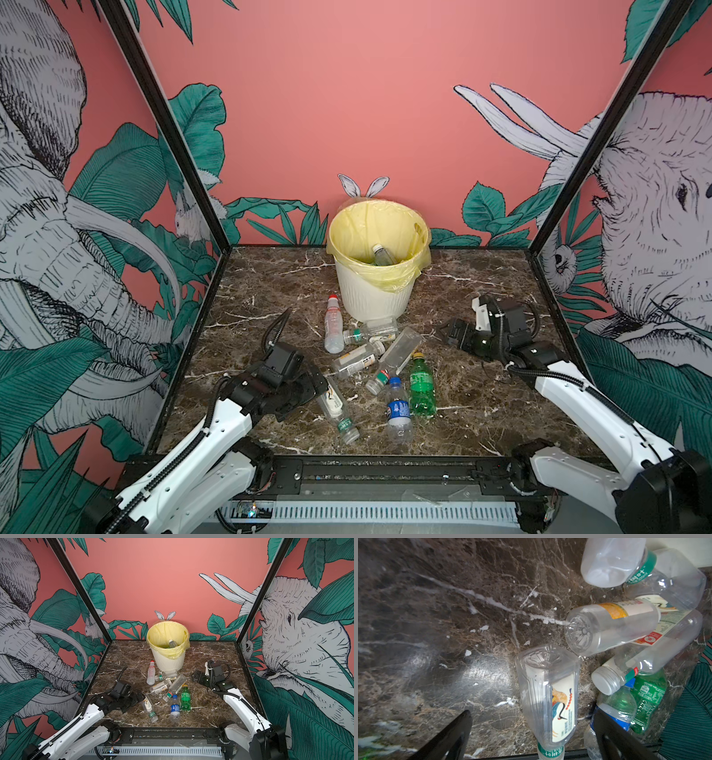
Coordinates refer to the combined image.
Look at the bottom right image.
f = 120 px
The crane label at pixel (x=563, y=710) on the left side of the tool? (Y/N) N
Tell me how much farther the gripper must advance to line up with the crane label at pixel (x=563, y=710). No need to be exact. Roughly 0.02 m ahead of the tips.
